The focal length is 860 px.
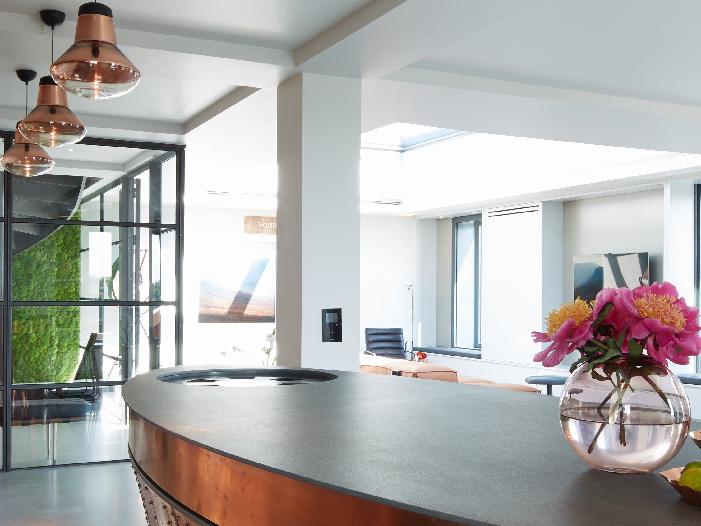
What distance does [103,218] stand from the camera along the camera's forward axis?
6835 mm

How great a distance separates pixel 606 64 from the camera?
5387mm

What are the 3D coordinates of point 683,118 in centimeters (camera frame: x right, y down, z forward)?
(247, -106, 649)

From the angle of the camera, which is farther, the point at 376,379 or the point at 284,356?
the point at 284,356

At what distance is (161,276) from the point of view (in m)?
7.04

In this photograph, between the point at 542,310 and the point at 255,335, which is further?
the point at 255,335

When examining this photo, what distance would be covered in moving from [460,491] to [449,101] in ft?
15.6

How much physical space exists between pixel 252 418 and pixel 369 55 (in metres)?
2.95

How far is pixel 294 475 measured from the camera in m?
1.38

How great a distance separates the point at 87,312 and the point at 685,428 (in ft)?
19.6

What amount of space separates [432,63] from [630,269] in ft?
18.2

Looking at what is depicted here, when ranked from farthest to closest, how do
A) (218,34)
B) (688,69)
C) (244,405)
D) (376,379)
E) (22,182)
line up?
(22,182) > (688,69) > (218,34) > (376,379) > (244,405)

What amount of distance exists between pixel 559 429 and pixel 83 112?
5.31m

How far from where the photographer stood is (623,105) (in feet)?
20.2

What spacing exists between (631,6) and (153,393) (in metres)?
3.11

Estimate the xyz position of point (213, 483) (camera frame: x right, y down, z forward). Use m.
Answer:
(-0.26, 0.41, 1.58)

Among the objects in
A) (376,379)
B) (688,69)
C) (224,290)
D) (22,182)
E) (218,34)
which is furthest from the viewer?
(224,290)

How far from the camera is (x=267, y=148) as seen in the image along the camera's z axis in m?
7.79

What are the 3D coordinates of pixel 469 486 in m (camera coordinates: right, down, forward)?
(0.19, 0.35, 1.34)

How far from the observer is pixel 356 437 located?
1.79 metres

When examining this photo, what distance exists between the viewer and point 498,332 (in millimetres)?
11545

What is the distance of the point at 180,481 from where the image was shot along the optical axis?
1.72 m

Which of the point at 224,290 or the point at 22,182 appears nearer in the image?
the point at 22,182
